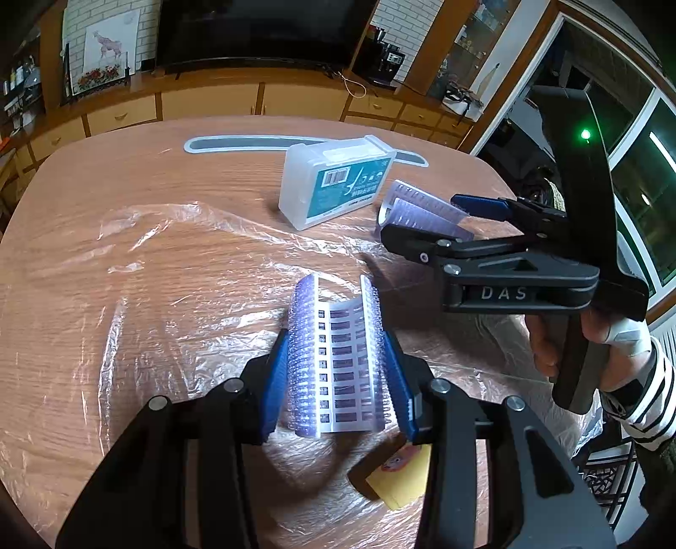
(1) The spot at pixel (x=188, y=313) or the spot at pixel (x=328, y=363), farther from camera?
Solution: the spot at pixel (x=188, y=313)
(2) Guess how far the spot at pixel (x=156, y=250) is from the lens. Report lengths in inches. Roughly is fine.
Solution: 5 inches
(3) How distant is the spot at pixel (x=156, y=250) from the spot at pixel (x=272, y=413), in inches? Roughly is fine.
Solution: 5 inches
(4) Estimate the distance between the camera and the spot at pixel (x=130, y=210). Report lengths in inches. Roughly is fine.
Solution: 5 inches
